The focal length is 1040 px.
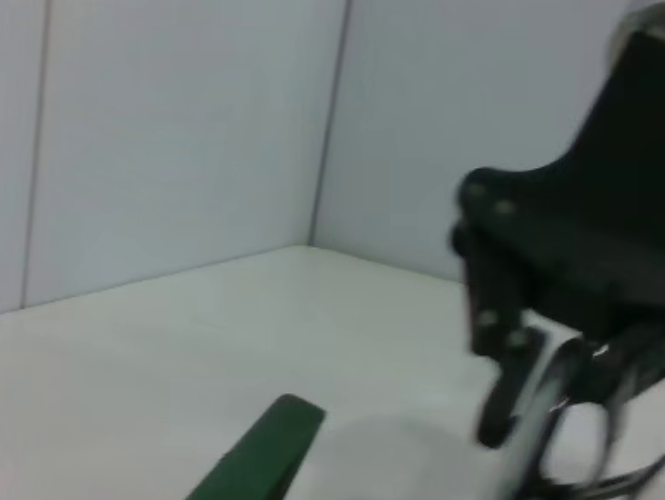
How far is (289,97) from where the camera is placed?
866 mm

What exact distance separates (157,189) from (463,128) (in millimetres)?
294

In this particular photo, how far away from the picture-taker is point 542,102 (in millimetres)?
869

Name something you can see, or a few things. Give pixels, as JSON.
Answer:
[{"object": "glasses", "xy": [538, 476]}]

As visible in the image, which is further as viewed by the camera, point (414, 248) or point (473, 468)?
point (414, 248)

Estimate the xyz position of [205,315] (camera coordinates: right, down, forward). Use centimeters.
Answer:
(-8.5, 4.4, 69.3)

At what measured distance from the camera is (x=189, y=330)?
2.147ft

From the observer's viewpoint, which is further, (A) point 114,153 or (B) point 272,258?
(B) point 272,258

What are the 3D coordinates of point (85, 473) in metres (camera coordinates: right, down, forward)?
(-0.105, 0.095, 0.438)

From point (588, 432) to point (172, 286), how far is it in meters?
0.310

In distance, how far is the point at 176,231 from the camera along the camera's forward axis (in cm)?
76.1

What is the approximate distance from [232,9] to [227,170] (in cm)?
12.2

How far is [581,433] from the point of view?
1.938ft

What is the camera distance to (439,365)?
67.3cm

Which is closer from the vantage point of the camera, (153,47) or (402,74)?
(153,47)

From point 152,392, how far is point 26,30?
0.692 ft

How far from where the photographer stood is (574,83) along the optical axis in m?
0.858

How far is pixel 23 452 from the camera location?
447 millimetres
